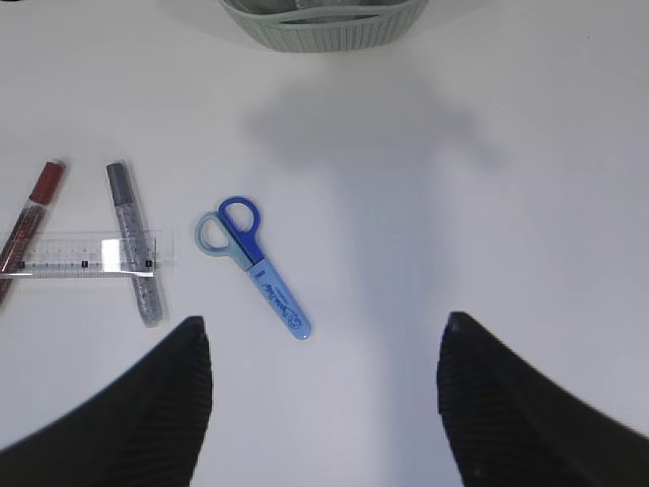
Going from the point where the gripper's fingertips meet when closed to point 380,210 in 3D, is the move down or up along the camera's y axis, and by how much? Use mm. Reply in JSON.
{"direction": "up", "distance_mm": 36}

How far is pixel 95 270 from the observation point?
0.396 meters

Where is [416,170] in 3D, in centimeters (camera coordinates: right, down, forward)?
(7.0, -4.1, 38.6)

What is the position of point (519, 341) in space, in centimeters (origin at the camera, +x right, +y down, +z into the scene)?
(14.5, 8.8, 37.5)

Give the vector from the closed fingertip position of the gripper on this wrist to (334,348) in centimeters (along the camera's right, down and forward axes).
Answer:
(0.7, 7.0, 26.2)

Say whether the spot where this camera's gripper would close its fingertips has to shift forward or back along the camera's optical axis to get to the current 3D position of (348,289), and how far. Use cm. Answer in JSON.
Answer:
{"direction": "forward", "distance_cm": 26.4}

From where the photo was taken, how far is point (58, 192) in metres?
0.405

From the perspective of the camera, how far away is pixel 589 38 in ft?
1.252

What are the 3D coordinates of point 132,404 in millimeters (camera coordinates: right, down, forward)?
(-31, 29, 81)

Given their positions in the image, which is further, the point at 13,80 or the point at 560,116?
the point at 13,80

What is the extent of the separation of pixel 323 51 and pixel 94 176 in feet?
0.683

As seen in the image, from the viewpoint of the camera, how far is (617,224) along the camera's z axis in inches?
14.73

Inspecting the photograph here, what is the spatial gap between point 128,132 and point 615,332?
0.404 m

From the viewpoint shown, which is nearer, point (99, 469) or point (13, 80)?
point (99, 469)

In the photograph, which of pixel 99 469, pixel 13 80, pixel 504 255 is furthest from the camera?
pixel 13 80

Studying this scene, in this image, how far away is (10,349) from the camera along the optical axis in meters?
0.400

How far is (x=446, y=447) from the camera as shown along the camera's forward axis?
375 millimetres

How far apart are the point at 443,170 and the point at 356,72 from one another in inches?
4.07

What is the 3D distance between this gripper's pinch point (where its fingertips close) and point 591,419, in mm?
61

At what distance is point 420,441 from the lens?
376 millimetres

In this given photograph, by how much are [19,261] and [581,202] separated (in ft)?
1.432

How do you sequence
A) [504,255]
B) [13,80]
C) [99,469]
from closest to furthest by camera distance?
[99,469] → [504,255] → [13,80]

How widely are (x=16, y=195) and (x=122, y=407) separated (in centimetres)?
39.7

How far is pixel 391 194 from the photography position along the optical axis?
0.386 metres

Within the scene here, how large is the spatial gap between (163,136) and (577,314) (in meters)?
0.347

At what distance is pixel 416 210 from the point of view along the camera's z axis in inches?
15.14

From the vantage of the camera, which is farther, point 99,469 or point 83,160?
point 83,160
